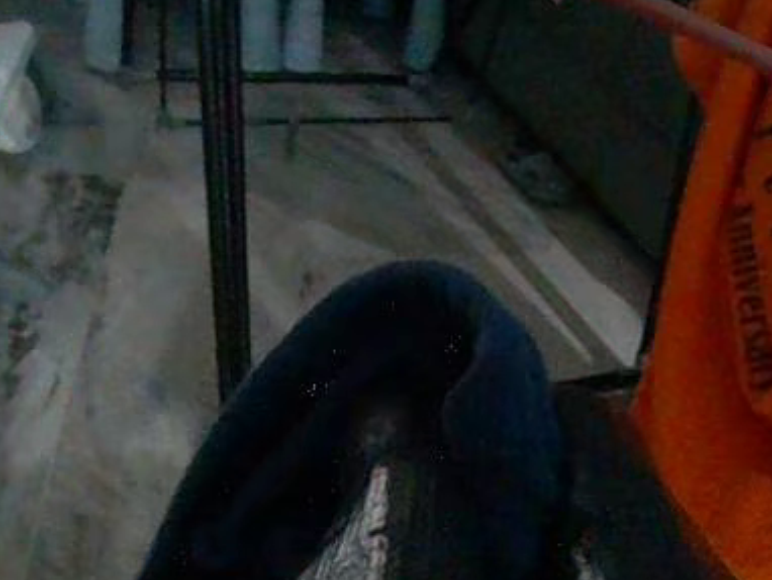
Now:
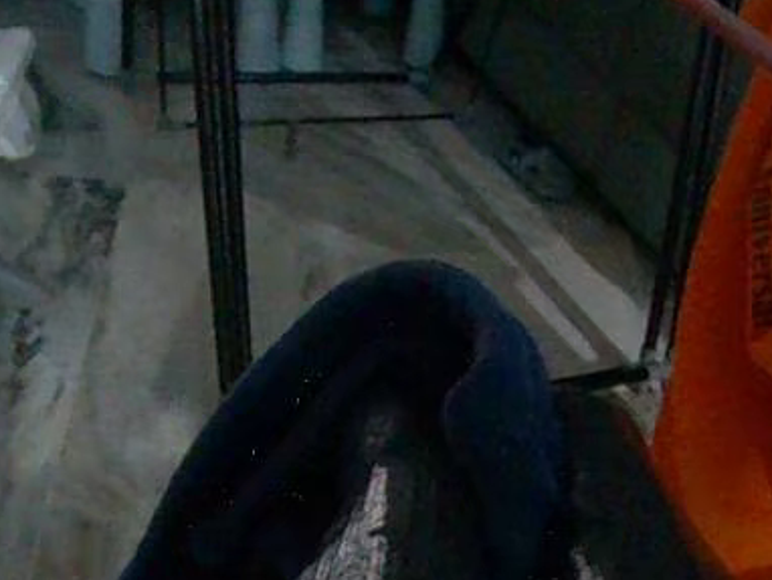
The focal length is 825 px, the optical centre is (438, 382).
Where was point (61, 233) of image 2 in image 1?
[59, 228]
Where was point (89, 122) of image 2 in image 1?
[88, 118]
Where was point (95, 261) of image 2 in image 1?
[93, 257]
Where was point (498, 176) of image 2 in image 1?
[495, 180]
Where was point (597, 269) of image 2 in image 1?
[593, 274]
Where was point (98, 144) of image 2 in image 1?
[96, 140]
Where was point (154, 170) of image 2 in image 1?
[153, 167]
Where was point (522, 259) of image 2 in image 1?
[518, 263]
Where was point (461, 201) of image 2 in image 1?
[459, 204]
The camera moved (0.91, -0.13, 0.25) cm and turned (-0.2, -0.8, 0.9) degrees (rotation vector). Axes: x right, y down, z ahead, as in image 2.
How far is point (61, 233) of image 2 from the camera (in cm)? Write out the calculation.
In image 1: (59, 228)
Lens distortion: small
Corrected for the turn = (59, 228) rotated by (0.2, 0.8, -0.9) degrees = (70, 232)
Parallax in x = 70 − 61 = 9 px, too small to triangulate
Estimated depth ≈ 102.4 cm
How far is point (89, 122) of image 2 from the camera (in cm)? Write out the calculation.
In image 1: (88, 118)
Lens distortion: small
Corrected for the turn = (88, 118) rotated by (0.2, 0.8, -0.9) degrees = (97, 122)
Parallax in x = 97 − 89 = 8 px, too small to triangulate
Estimated depth ≈ 118.3 cm
